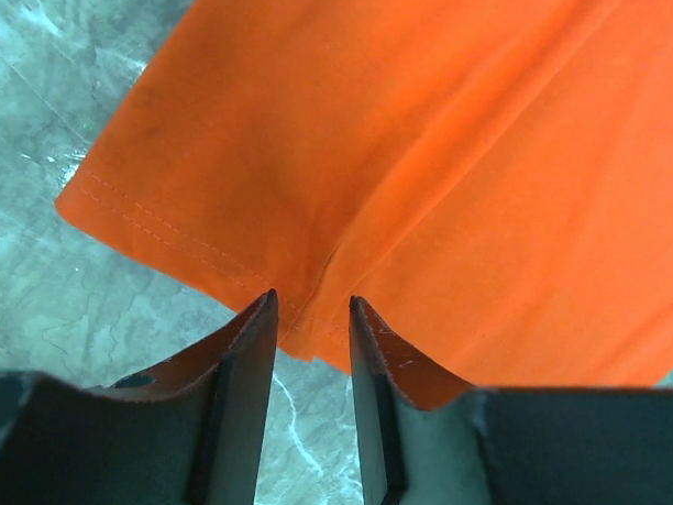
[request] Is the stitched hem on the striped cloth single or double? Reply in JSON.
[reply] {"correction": "The cloth is plain, not striped", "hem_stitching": "double"}
[request] Which is the far one, the spot at pixel 8,167 or the spot at pixel 627,51?
[reply] the spot at pixel 627,51
[request] Estimate the distance from the camera to the spot at pixel 0,209.
[reply] 14.0 cm
[request] Estimate depth: the orange t-shirt at 419,153.
[reply] 16.8 cm
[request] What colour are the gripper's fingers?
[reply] Dark grey or black
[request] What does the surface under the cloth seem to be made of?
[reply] Marble or a marble-look material
